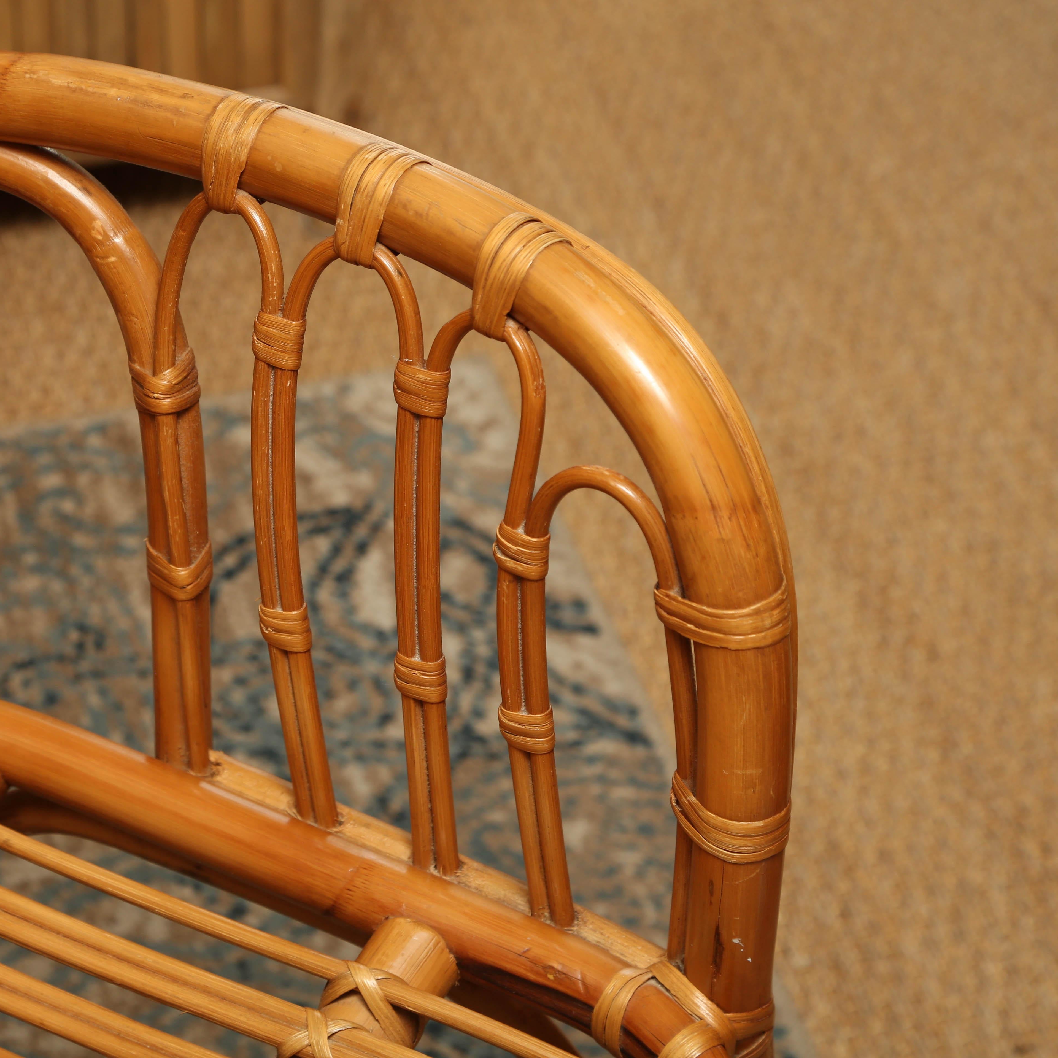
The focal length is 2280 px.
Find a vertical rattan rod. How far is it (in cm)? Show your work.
Pixel: (419, 581)
Edges: (386, 248), (433, 866)
Size in the image = √((433 − 386)² + (866 − 248)²) = 620 px
True size ≈ 21.7 cm
Depth = focal length × true size / size in the image = 2280 × 21.7 / 620 = 79.8 cm
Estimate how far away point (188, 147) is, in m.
0.775
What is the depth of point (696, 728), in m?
0.746
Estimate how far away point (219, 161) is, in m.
0.766
